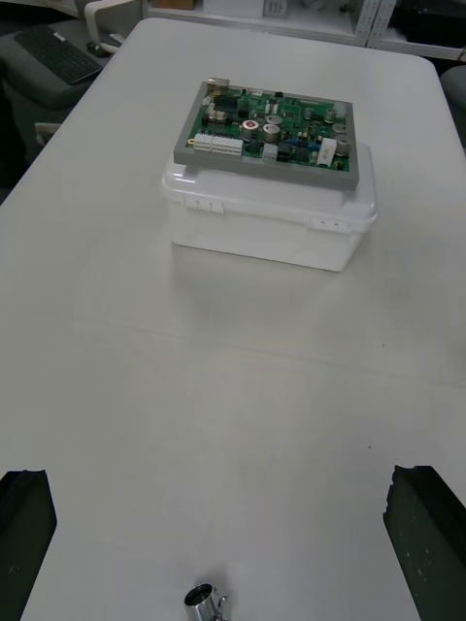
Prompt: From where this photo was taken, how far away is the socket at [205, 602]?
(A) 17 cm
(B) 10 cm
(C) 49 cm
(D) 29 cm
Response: (D)

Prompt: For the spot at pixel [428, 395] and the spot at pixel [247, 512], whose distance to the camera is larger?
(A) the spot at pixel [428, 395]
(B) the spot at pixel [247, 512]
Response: (A)

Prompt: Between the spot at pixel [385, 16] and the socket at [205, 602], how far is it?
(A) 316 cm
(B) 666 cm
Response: (A)

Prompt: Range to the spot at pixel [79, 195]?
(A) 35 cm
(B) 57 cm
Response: (B)

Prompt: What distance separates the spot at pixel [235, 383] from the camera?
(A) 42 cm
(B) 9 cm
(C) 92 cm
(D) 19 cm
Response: (A)

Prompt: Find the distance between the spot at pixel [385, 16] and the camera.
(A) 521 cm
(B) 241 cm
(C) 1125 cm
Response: (B)

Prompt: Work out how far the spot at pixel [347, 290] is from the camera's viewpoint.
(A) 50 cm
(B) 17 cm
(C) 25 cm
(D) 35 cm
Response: (A)

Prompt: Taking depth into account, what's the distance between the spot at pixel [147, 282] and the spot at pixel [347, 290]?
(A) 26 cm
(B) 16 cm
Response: (A)

